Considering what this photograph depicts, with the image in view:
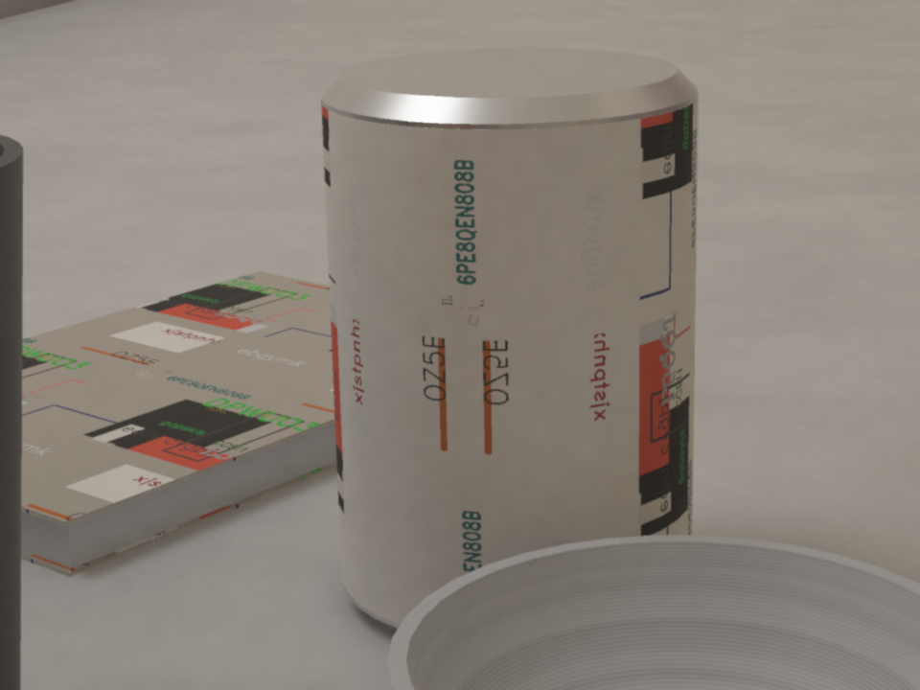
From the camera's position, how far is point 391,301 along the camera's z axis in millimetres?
359

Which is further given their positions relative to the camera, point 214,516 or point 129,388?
point 129,388

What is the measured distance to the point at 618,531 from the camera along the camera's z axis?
0.369 m

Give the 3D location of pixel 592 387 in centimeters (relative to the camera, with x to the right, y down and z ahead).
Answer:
(2.5, 0.8, 35.8)

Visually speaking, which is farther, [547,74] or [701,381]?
[701,381]

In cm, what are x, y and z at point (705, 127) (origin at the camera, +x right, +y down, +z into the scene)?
(11.9, -10.5, 92.4)

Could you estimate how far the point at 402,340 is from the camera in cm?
36.0

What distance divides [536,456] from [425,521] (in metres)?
0.026

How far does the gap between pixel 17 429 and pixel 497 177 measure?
0.095 metres

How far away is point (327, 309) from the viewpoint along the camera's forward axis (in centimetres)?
57.5

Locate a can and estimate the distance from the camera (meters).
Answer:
(507,309), 0.351 meters

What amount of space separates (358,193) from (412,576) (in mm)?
76

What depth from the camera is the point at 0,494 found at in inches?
12.33

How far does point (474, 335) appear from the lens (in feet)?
1.158

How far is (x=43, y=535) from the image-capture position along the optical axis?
42.3 cm

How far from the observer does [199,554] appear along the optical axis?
42.8 centimetres

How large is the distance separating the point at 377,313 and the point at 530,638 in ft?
0.226

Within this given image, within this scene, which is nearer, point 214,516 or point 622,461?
point 622,461
